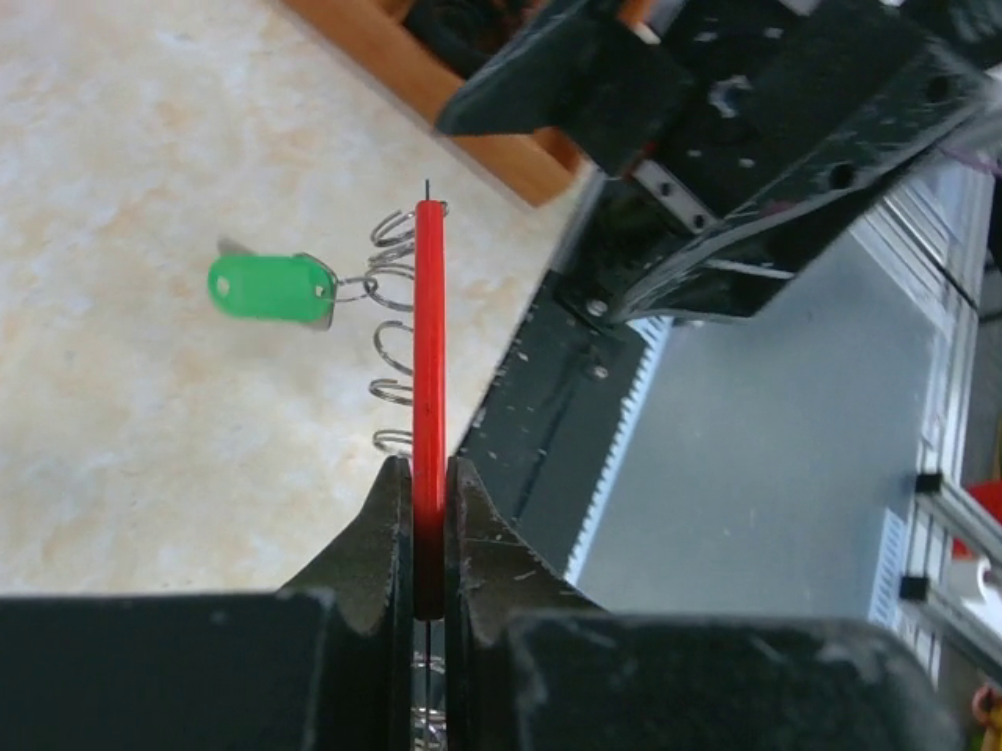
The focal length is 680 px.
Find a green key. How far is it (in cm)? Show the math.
Pixel: (271, 288)
Edges: (266, 318), (276, 255)
Size in the image = sqrt((276 - 266)**2 + (318 - 255)**2) = 64 px
Physical size ~ 4.0 cm
Distance from the camera = focal length * physical size / size in the image = 680 * 4.0 / 64 = 42.5 cm
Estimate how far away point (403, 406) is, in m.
0.46
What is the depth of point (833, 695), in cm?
3.1
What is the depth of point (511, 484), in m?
0.48
